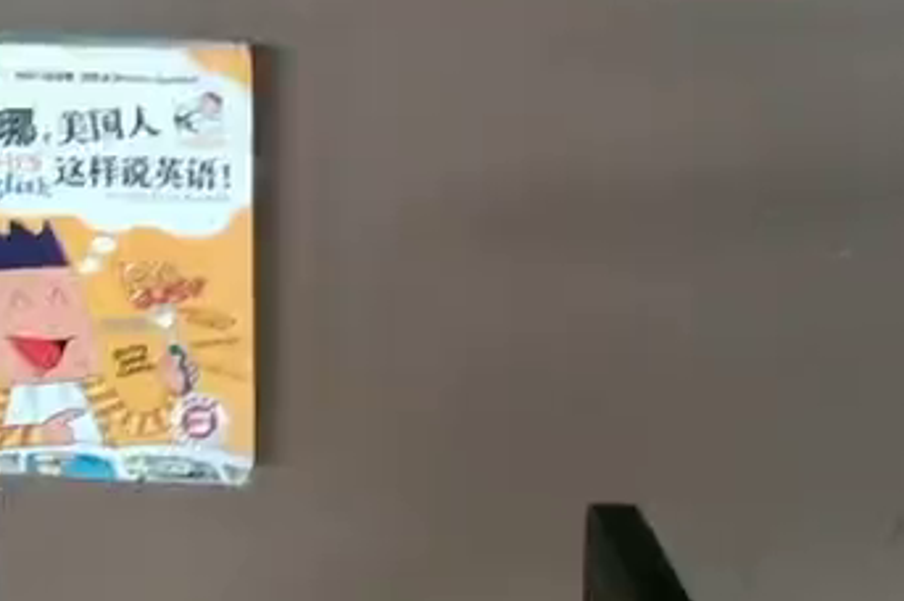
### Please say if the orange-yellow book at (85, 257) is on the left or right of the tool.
Left.

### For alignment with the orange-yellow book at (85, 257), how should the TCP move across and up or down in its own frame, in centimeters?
Left: 13.2 centimeters; down: 3.4 centimeters.

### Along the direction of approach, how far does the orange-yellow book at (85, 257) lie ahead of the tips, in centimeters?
37.1 centimeters.

